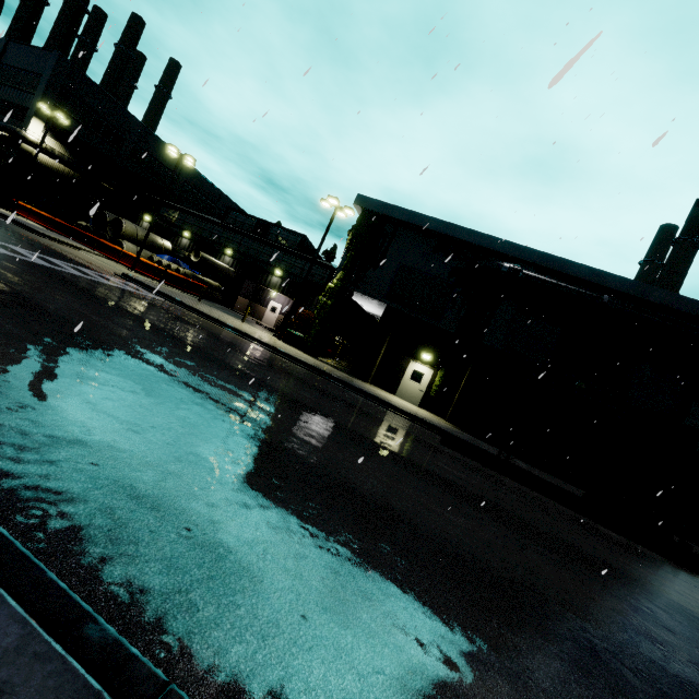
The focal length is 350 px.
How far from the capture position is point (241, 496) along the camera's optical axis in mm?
4211

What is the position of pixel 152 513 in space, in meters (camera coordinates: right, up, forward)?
(-1.85, -1.54, 3.28)

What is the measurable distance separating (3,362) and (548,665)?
766 centimetres

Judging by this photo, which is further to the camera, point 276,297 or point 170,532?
point 276,297

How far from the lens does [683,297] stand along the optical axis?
17.1 meters

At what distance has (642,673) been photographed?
428 cm

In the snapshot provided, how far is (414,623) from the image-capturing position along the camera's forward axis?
11.1 feet

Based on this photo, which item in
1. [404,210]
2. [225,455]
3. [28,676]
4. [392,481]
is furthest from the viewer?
[404,210]

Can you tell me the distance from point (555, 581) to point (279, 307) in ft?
110

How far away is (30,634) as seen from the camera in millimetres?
1716

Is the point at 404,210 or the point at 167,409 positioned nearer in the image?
the point at 167,409

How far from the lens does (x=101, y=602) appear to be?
7.56 ft

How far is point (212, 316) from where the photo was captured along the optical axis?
65.1 feet

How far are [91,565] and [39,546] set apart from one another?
1.23ft

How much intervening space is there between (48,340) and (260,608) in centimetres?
636

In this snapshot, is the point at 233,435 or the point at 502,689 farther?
the point at 233,435

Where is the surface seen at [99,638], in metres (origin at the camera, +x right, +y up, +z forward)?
(-1.45, -1.68, 2.03)

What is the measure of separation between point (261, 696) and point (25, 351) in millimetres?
6019

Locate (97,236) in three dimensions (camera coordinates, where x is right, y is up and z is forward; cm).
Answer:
(-2298, 1032, 3191)

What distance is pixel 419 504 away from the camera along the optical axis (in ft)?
21.4

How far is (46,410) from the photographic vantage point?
4.18 metres

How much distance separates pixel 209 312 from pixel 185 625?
20.5m

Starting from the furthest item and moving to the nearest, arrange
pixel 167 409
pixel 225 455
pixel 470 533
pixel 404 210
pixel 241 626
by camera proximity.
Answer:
pixel 404 210 → pixel 470 533 → pixel 167 409 → pixel 225 455 → pixel 241 626
